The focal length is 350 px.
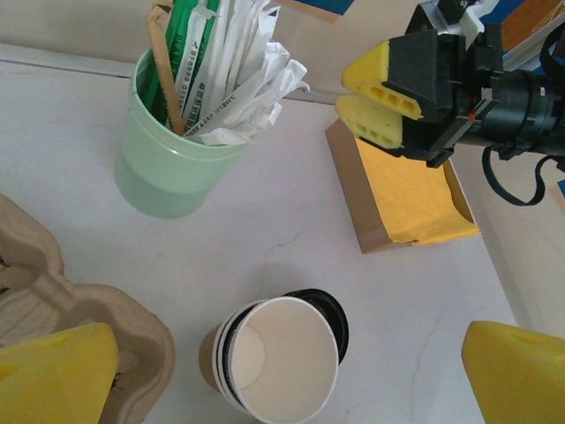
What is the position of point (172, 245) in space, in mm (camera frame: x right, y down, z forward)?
(-119, 36, 375)

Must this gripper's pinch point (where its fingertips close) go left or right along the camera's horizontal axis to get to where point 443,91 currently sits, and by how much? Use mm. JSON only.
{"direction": "right", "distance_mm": 107}

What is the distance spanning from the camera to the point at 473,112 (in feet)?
0.76

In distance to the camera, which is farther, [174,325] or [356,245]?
[356,245]

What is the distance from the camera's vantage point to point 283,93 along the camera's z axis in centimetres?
24.8

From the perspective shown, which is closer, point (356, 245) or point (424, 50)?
point (424, 50)

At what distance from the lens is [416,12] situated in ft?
0.97

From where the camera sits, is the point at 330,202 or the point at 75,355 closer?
the point at 75,355

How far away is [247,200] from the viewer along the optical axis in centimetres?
44.2

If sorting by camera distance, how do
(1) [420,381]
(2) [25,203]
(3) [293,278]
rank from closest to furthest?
(2) [25,203] → (3) [293,278] → (1) [420,381]

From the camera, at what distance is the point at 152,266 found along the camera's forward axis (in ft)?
1.17

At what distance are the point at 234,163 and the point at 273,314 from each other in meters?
0.22

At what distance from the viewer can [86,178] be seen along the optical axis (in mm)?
357

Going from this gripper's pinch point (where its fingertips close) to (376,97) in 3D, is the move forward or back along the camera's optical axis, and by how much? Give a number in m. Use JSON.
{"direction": "forward", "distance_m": 0.157}

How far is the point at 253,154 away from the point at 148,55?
222 mm

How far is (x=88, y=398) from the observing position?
0.273ft

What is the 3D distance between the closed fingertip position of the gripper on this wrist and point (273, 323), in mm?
240

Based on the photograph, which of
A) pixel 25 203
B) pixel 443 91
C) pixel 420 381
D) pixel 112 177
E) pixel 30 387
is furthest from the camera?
pixel 420 381

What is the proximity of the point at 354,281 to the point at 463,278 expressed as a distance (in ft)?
0.80

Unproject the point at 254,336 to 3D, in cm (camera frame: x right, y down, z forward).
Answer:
(-2.9, 12.7, 35.1)

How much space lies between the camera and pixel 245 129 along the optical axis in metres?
0.24

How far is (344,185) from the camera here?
1.714 ft

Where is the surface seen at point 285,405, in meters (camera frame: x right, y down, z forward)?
(0.002, 0.154, 0.272)

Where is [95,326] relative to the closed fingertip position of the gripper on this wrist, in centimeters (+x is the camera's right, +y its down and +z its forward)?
(-4.9, -0.6, -0.6)

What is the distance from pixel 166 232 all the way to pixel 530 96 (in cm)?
34.6

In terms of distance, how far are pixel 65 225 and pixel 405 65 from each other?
329 mm

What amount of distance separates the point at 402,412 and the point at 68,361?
46.9cm
